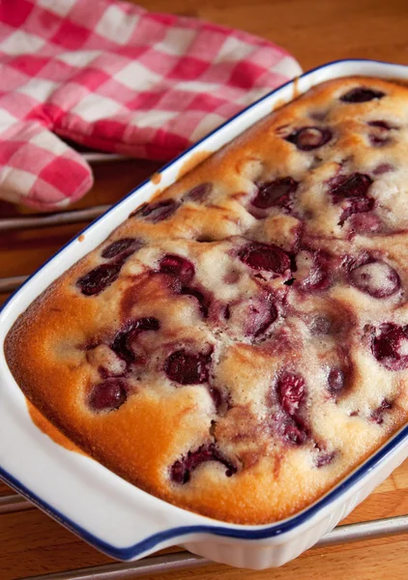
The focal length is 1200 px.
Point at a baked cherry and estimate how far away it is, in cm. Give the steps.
Position in the image: (196, 460)
Endpoints: (170, 471), (224, 456)
Size in pixels = sqrt((224 - 170)^2 + (471 - 456)^2) = 56 px
Actual size ≈ 2.3 cm
Distance from the camera = focal length * actual size / size in pixels = 1200 * 2.3 / 56 = 49.3 cm
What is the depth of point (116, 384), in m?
0.512
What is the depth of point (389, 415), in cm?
50.2
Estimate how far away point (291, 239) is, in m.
0.556
